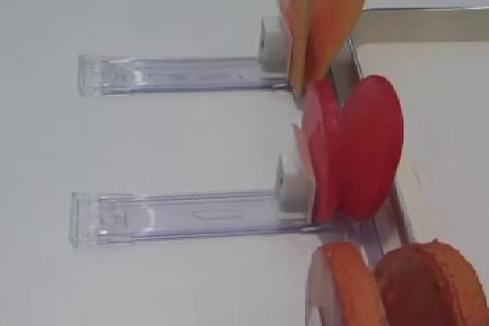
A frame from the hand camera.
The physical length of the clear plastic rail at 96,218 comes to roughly 15 centimeters.
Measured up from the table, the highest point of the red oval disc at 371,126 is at 8 centimeters.
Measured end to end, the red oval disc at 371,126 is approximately 8 centimeters.
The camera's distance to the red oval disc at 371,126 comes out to 36 centimeters.
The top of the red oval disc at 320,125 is 8 centimeters above the table.
